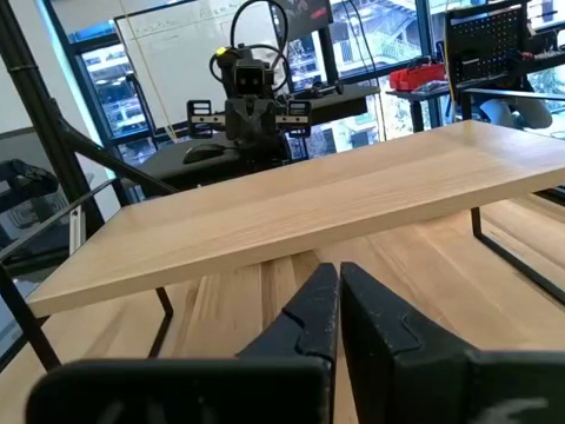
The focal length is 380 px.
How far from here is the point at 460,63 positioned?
6.999 feet

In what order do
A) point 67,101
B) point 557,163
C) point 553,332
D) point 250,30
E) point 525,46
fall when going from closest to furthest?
point 557,163, point 553,332, point 525,46, point 250,30, point 67,101

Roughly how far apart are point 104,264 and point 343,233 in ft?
0.570

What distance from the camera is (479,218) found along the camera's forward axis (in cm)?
49.2

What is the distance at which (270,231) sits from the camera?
262mm

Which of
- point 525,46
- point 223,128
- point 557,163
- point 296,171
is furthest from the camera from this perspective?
point 525,46

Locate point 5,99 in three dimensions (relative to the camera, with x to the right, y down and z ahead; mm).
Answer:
(-2081, -845, 2958)

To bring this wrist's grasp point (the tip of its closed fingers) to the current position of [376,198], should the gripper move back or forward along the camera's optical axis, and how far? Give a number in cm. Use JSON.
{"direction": "forward", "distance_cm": 16.0}

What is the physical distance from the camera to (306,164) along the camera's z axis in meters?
0.409

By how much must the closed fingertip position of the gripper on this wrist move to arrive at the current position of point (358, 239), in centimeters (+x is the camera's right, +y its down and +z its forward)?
(9.3, 2.1, 43.5)

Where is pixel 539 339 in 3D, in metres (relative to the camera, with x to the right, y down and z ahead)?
(0.206, 0.103, 0.294)

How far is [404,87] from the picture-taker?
2.596 m

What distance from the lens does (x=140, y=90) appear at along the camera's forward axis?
3.109 metres

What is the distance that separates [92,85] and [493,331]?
3841 millimetres

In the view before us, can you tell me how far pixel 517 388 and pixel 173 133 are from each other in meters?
3.338

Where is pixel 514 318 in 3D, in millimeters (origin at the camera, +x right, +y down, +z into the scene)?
(204, 93, 324)

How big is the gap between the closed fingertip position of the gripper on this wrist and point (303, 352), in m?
0.051

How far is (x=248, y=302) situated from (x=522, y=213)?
374 millimetres

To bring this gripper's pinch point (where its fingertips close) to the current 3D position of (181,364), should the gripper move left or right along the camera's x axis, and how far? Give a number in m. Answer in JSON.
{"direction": "left", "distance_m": 0.025}

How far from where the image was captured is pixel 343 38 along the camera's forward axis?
342.0 centimetres

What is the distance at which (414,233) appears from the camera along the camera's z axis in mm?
518

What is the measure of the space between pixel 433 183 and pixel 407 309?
214 mm

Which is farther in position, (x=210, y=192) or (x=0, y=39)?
(x=0, y=39)

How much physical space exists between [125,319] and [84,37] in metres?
3.555

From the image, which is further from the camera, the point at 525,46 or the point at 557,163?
the point at 525,46

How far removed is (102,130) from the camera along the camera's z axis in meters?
3.570

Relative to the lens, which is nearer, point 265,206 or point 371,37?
point 265,206
